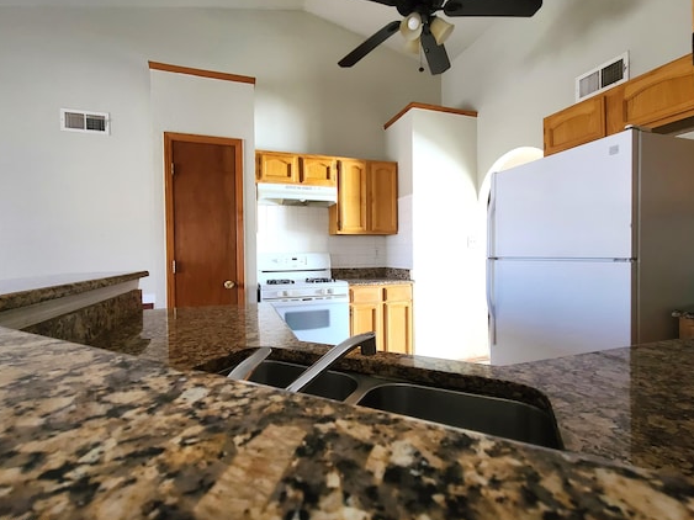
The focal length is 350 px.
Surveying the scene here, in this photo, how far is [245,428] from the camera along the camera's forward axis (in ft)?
0.82

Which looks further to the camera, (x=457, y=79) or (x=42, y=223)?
(x=457, y=79)

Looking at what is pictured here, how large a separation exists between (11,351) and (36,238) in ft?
11.1

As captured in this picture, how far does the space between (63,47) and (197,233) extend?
2.11 metres

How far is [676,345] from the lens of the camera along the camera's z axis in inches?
35.7

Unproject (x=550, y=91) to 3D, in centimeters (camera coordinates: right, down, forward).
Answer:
(166, -137, 283)

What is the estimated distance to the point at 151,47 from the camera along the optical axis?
327 cm

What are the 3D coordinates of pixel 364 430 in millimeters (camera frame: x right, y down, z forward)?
(13, 125, 253)

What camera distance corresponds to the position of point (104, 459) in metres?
0.21

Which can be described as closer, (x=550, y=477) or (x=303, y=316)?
(x=550, y=477)

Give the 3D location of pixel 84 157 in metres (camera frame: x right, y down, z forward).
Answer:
(-2.33, -0.91, 3.07)

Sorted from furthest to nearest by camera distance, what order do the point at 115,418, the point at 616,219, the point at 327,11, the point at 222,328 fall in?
the point at 327,11 → the point at 616,219 → the point at 222,328 → the point at 115,418

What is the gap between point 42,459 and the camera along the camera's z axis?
0.21m

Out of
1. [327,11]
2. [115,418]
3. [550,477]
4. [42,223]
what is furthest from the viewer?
[327,11]

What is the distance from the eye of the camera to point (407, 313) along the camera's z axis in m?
3.41

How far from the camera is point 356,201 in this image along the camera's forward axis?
3.60 metres

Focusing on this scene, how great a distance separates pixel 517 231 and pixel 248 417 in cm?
208

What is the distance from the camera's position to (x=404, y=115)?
3.58 m

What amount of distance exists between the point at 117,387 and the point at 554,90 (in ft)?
11.3

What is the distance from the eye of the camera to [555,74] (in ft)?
9.12

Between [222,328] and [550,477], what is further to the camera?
[222,328]

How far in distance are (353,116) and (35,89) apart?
9.54 feet

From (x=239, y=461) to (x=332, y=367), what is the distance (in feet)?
2.39
